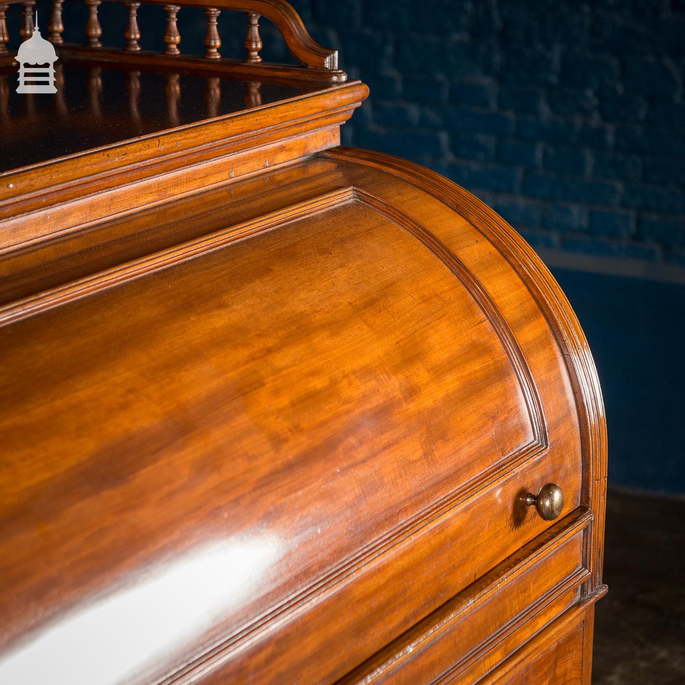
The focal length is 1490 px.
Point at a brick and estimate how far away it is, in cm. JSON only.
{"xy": [570, 189], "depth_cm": 336.3}
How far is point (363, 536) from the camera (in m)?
1.547
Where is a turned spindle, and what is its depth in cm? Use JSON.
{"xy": [212, 35], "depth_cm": 197.8}
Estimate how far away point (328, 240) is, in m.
1.704
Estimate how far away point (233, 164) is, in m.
1.746
